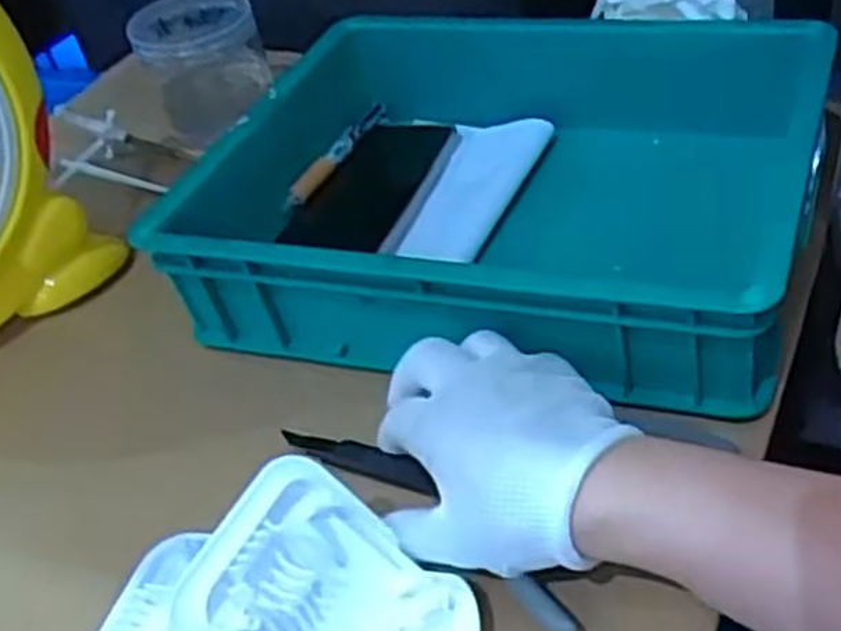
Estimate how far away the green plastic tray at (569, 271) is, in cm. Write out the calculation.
Endpoints: (128, 231), (783, 320)
Actual size ≈ 38.6 cm
Size in pixels = √((783 - 128)² + (320 - 231)²) = 661 px
Focal length ≈ 970 px
Depth = focal length · actual size / size in pixels = 970 · 38.6 / 661 = 56.6 cm
